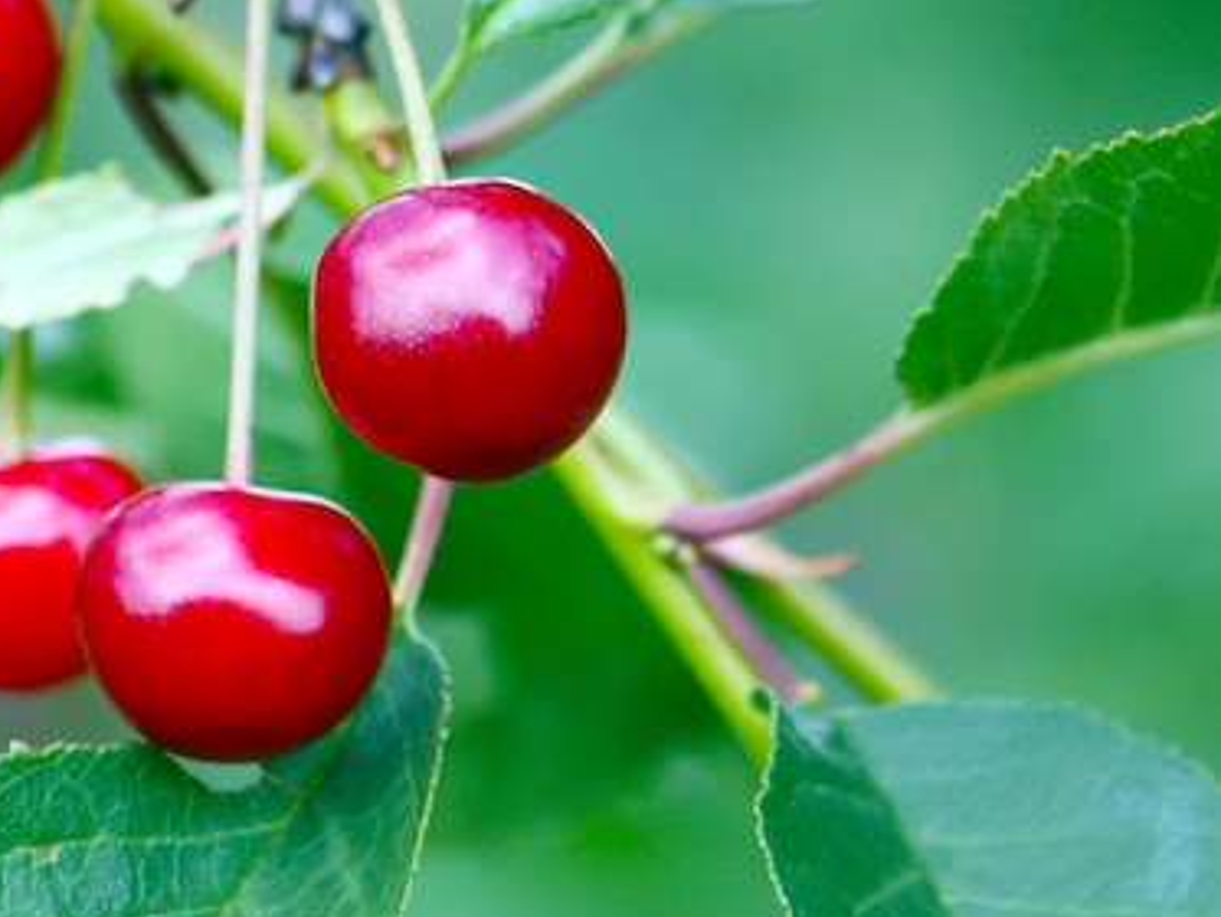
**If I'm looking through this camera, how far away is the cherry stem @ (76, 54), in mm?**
295 mm.

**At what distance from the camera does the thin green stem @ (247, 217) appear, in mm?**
265 mm.

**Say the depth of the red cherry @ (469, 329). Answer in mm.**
244 mm.

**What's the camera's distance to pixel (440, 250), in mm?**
245 mm.

